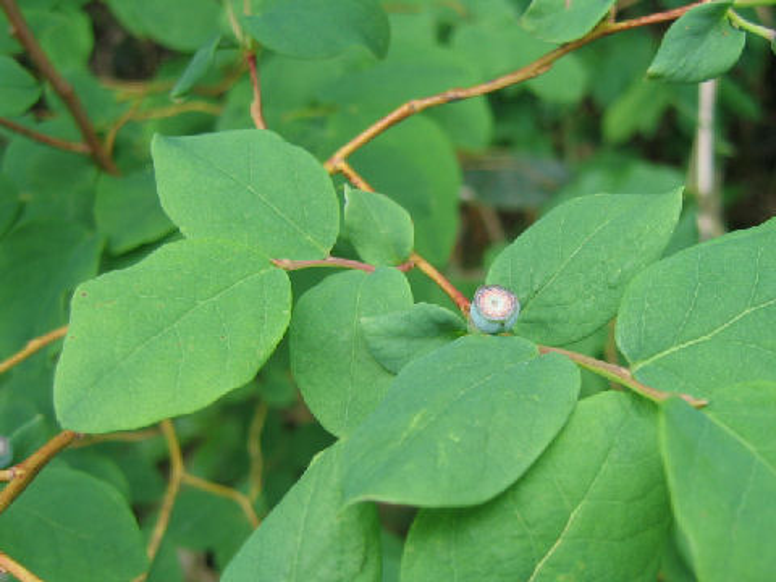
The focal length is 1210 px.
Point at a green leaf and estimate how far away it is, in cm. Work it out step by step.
Location: (168, 335)
Opposite edges: (54, 398), (283, 272)
Size in the image = √((283 − 54)² + (398 − 272)²) = 261 px
Real size ≈ 4.0 cm
Distance = focal length × real size / size in the image = 1210 × 4.0 / 261 = 18.5 cm
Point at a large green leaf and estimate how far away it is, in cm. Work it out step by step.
Location: (461, 424)
Opposite edges: (345, 485), (573, 364)
Size in the image = √((573 − 345)² + (485 − 364)²) = 258 px
Real size ≈ 3.6 cm
Distance = focal length × real size / size in the image = 1210 × 3.6 / 258 = 16.9 cm
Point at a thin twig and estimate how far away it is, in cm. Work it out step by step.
Location: (621, 377)
Opposite edges: (539, 346), (702, 406)
Size in the image = √((702 − 539)² + (406 − 346)²) = 174 px
Real size ≈ 2.6 cm
Distance = focal length × real size / size in the image = 1210 × 2.6 / 174 = 18.1 cm
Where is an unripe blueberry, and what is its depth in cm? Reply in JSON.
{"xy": [493, 309], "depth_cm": 19.2}
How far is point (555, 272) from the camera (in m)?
0.197
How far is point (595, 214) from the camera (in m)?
0.198
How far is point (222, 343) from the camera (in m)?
0.187
